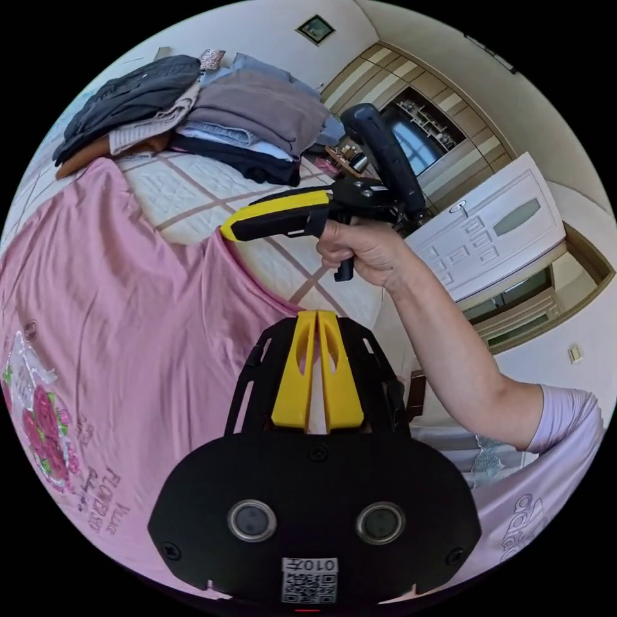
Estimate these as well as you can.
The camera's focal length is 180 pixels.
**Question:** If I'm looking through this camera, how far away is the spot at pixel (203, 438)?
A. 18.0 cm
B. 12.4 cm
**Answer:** B. 12.4 cm

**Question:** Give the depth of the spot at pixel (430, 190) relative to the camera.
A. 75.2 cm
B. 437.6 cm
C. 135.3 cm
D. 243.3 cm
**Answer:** D. 243.3 cm

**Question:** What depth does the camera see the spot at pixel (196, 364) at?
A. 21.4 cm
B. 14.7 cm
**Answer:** B. 14.7 cm

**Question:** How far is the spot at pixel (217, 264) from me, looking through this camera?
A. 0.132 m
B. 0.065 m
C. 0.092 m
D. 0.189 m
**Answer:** D. 0.189 m

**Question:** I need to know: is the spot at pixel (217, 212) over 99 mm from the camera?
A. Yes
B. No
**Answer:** A. Yes

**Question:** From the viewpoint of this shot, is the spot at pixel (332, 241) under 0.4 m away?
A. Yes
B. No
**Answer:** A. Yes

